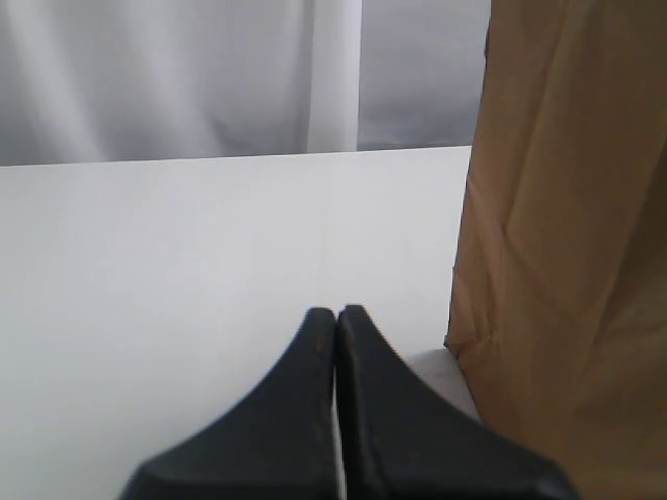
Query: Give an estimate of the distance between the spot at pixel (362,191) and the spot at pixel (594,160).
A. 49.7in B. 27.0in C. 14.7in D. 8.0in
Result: C.
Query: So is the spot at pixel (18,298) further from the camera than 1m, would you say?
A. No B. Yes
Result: A.
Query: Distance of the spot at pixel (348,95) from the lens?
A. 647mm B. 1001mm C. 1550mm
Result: A.
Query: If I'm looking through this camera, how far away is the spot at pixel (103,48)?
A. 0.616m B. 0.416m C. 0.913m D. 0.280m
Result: A.
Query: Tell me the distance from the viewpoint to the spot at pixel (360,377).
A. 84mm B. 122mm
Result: A.
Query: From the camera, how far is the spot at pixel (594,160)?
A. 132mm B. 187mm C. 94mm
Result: B.
